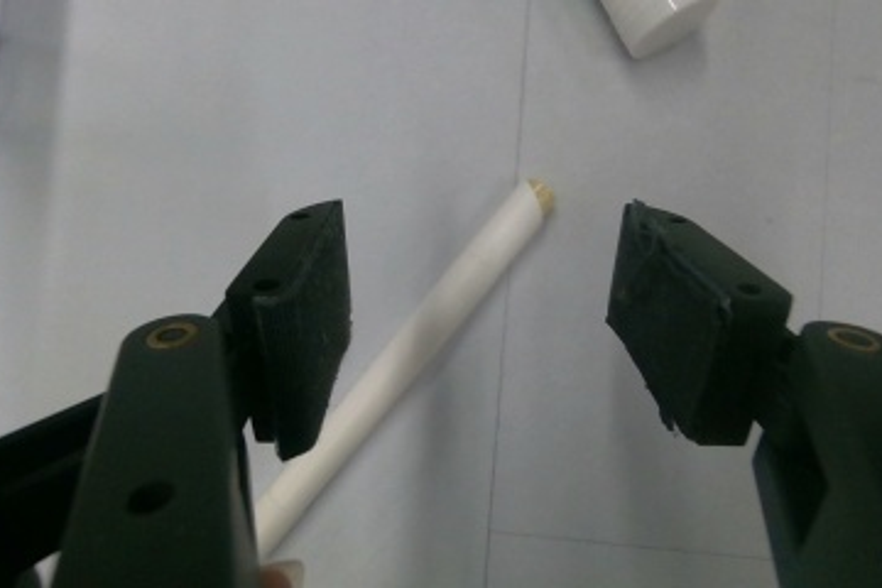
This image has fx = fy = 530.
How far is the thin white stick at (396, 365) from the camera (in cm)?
15.1
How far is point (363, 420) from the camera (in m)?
0.155
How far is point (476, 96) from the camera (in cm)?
16.6
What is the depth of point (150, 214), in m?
0.171
